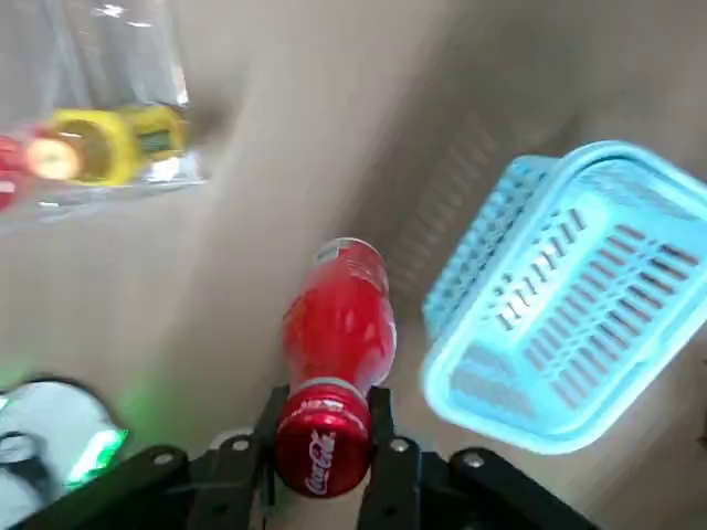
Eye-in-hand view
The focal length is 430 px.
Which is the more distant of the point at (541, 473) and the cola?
That's the point at (541, 473).

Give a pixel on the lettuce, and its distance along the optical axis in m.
This photo doesn't show any lettuce.

